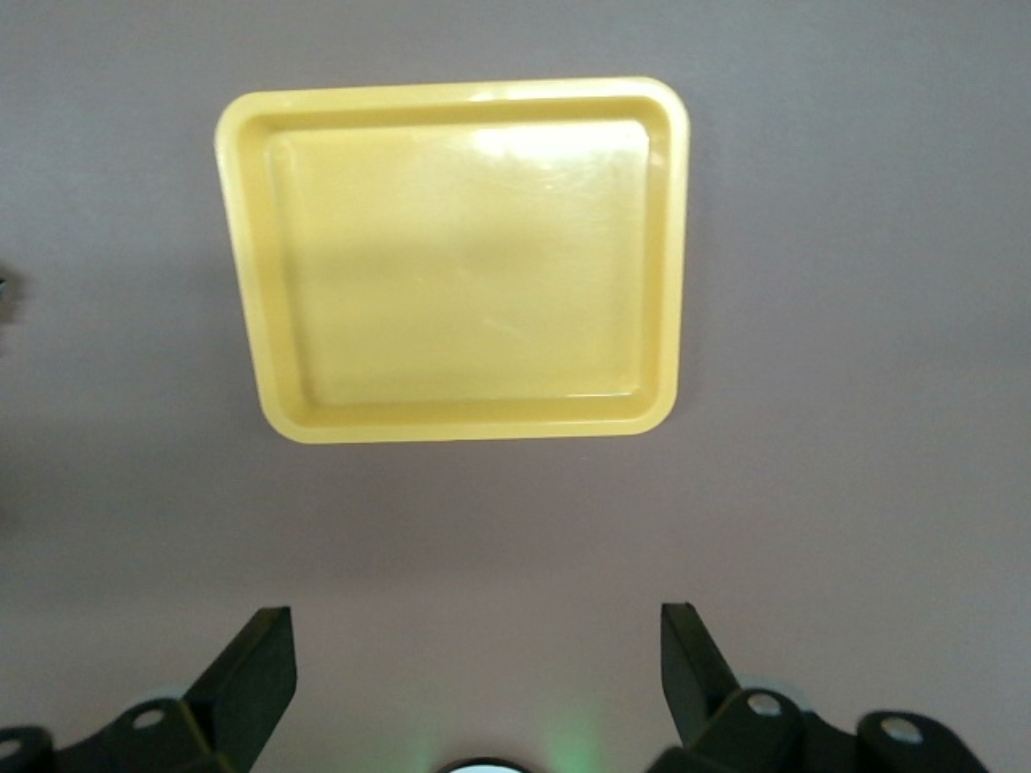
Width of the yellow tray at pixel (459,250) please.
roughly 33.2 cm
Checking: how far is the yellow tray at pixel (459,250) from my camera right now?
roughly 48.4 cm
